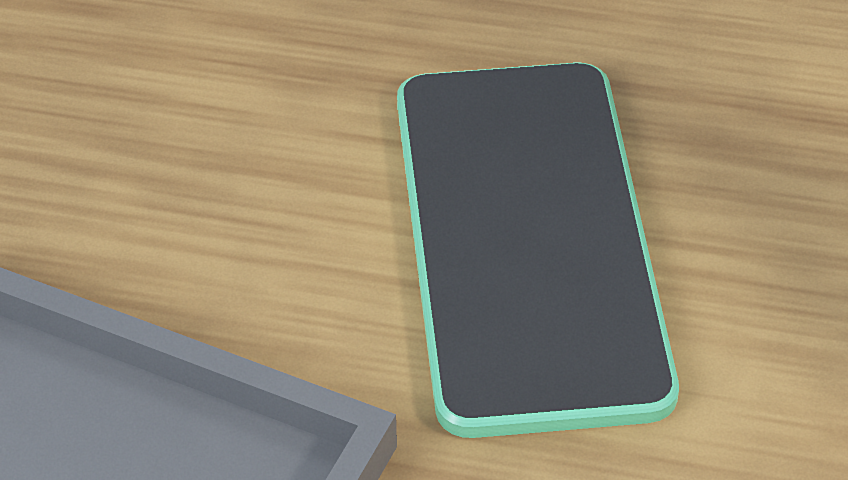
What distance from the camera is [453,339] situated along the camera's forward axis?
0.56m

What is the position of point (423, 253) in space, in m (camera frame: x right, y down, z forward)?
(0.000, 0.004, 0.579)

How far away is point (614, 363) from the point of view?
0.55 m

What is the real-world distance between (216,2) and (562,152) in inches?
5.51

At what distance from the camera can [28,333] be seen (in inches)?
22.32

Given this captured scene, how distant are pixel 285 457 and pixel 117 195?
11.7 centimetres

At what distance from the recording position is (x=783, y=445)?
1.777ft

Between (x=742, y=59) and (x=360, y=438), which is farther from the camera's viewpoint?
(x=742, y=59)

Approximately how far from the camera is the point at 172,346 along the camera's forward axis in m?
0.55

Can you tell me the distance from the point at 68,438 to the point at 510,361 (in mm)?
125

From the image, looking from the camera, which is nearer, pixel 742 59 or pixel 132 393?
pixel 132 393

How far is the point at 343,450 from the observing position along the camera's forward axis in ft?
1.72

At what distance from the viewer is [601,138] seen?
610mm

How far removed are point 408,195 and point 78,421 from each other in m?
0.13

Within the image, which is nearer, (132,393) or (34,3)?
(132,393)

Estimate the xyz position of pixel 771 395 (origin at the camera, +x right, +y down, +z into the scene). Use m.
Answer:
(0.098, 0.044, 0.553)

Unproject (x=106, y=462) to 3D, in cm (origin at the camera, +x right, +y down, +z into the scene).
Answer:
(-8.7, 6.1, 53.6)

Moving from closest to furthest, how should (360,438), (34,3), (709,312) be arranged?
1. (360,438)
2. (709,312)
3. (34,3)

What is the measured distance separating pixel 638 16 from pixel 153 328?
0.689ft

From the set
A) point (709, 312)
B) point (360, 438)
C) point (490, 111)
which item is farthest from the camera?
point (490, 111)

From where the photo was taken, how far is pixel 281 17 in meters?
0.66

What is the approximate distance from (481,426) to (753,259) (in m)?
0.11

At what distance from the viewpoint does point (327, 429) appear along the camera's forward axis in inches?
21.14
